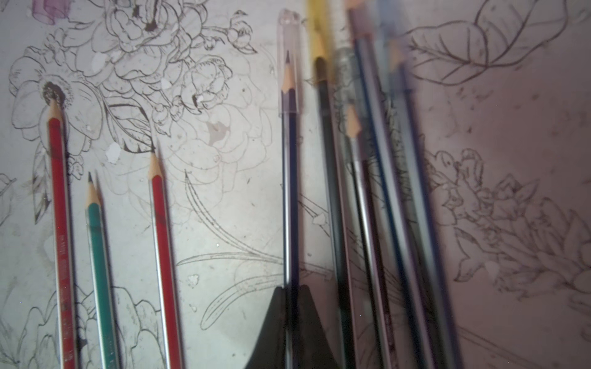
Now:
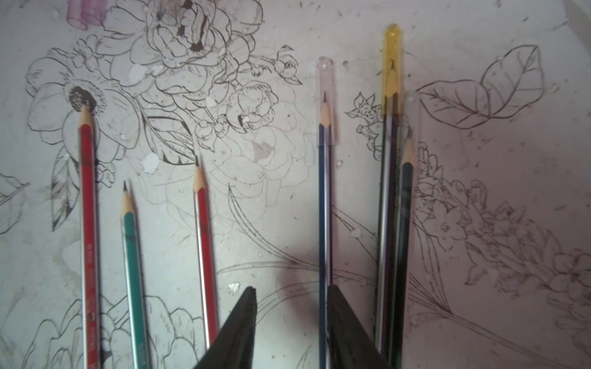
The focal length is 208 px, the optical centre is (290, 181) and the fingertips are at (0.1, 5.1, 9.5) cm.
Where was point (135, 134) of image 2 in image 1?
[98, 124]
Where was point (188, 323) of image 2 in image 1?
[152, 315]
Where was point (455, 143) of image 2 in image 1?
[440, 105]
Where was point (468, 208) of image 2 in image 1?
[458, 186]
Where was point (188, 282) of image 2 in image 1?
[150, 273]
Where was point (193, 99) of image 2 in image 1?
[149, 82]
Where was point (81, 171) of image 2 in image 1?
[52, 164]
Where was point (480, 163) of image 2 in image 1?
[474, 127]
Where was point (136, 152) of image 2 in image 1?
[100, 142]
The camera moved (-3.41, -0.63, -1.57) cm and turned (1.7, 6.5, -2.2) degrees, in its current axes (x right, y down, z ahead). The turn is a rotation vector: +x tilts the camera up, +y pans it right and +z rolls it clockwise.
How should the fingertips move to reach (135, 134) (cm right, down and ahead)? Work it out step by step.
Same point in image 1: (98, 124)
Lens distortion: small
Without the rotation = (98, 124) rotated by (-1.7, -6.5, 2.2) degrees = (54, 115)
Shift in x = 54 − 135 = -81 px
Pixels from centre = 54 − 290 = -236 px
Depth = (focal length × move right − pixels from centre × move ahead) ÷ shift = (208 × (-3.41) − (-236) × (-1.57)) ÷ (-81) = (-709.28 − 370.52) ÷ (-81) = -1079.8 ÷ (-81) = 13.3 cm
Right of the camera ≈ -9.9 cm
Down from the camera ≈ -2.8 cm
Offset = (right, down, depth) − fingertips = (-9.9, -2.8, 13.3) − (0.1, 5.1, 9.5) = (-10.0, -7.9, 3.8) cm
Between the fingers? no
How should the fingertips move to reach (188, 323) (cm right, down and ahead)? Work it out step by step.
Same point in image 1: (152, 315)
Lens distortion: small
Without the rotation = (152, 315) rotated by (-1.7, -6.5, 2.2) degrees = (106, 330)
Shift in x = 106 − 188 = -82 px
Pixels from centre = 106 − 290 = -184 px
Depth = (focal length × move right − pixels from centre × move ahead) ÷ shift = (208 × (-3.41) − (-184) × (-1.57)) ÷ (-82) = (-709.28 − 288.88) ÷ (-82) = -998.16 ÷ (-82) = 12.2 cm
Right of the camera ≈ -6.0 cm
Down from the camera ≈ 7.8 cm
Offset = (right, down, depth) − fingertips = (-6.0, 7.8, 12.2) − (0.1, 5.1, 9.5) = (-6.1, 2.7, 2.7) cm
Between the fingers? no
